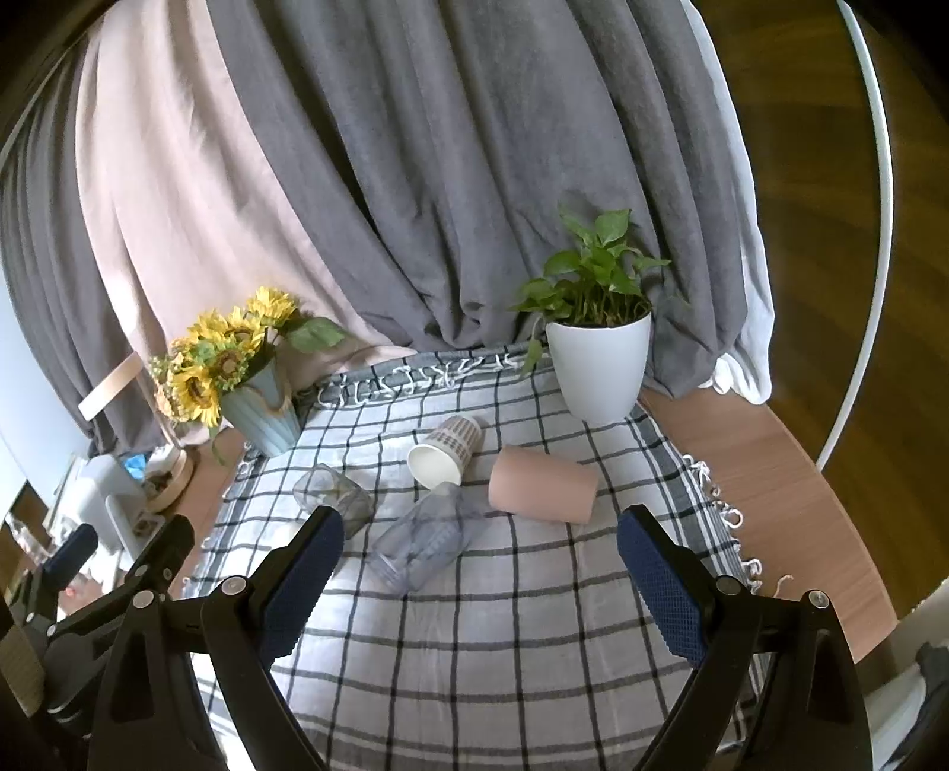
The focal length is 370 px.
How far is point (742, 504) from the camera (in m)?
0.33
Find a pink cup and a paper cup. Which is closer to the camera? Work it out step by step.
Pink cup: pixel (538, 486), depth ≈ 35.4 cm
Paper cup: pixel (439, 459), depth ≈ 41.8 cm
Compare the depths: 35.4 < 41.8
Answer: pink cup
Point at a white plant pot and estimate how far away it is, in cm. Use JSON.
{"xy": [598, 365], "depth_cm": 41.8}
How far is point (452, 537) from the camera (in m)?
0.34
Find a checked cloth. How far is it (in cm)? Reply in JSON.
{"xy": [528, 657], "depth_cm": 26.4}
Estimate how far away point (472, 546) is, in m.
0.38
